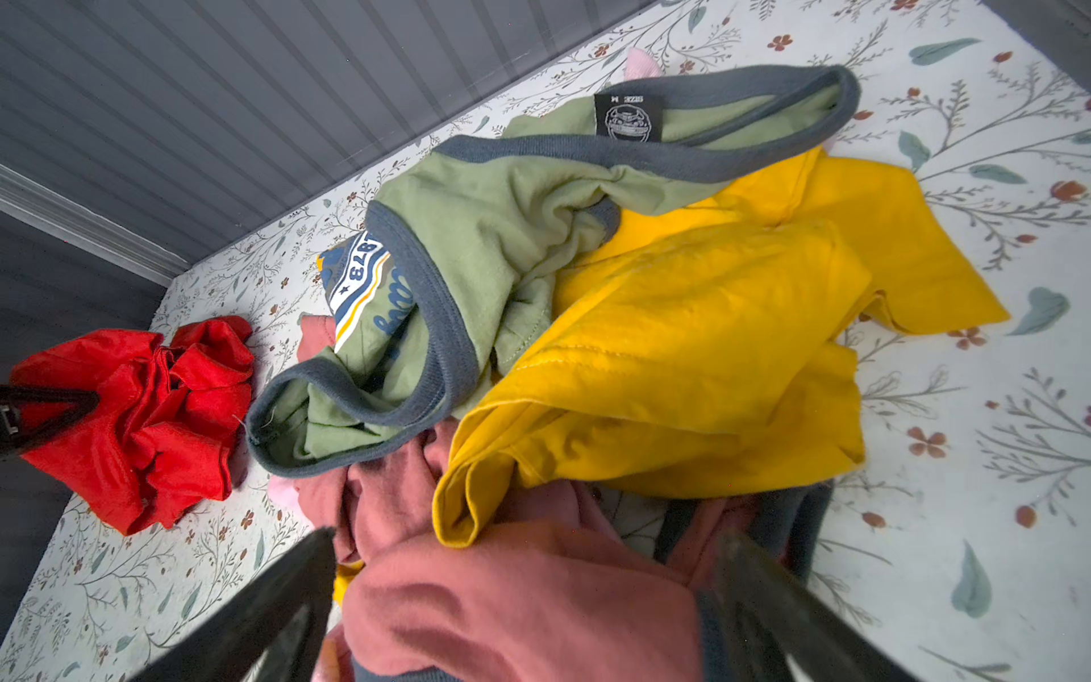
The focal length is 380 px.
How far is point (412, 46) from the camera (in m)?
0.467
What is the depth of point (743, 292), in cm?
14.7
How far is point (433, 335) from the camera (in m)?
0.175
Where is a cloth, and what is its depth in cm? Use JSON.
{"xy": [148, 414], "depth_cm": 39.6}
